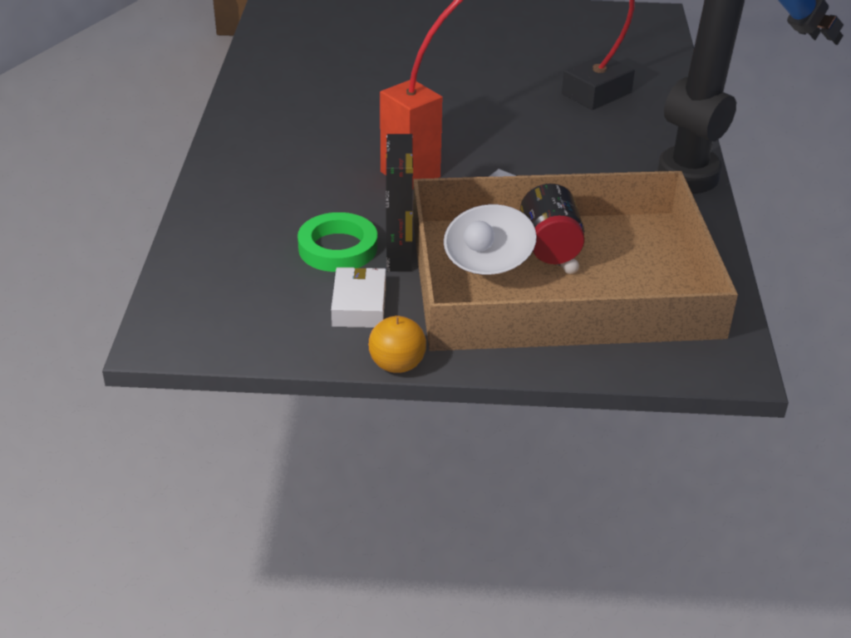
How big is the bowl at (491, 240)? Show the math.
Actual size: about 12.6 cm
Edge pixels: (445, 240), (535, 240)
Size in the image = 535 - 445 = 90 px
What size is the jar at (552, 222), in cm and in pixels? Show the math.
Actual size: about 11.7 cm
Edge pixels: (541, 184), (565, 261)
Size in the image = sqrt((565 - 541)^2 + (261 - 184)^2) = 81 px
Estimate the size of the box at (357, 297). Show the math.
Actual size: about 6.8 cm
Edge pixels: (333, 297), (384, 298)
Size in the image = sqrt((384 - 333)^2 + (298 - 297)^2) = 51 px
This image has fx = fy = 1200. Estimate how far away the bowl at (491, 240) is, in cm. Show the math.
Depth = focal length * actual size / size in the image = 1200 * 12.6 / 90 = 168.0 cm
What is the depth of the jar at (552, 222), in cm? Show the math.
Depth = focal length * actual size / size in the image = 1200 * 11.7 / 81 = 173.3 cm
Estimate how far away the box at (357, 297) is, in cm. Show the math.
Depth = focal length * actual size / size in the image = 1200 * 6.8 / 51 = 160.0 cm
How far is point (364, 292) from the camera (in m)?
1.63
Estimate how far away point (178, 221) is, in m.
1.80
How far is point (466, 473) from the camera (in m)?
2.59
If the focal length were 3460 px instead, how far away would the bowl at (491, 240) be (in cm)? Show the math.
Depth = focal length * actual size / size in the image = 3460 * 12.6 / 90 = 484.4 cm
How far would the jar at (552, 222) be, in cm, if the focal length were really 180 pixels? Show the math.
Depth = focal length * actual size / size in the image = 180 * 11.7 / 81 = 26.0 cm
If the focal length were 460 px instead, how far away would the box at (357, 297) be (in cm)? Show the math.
Depth = focal length * actual size / size in the image = 460 * 6.8 / 51 = 61.3 cm
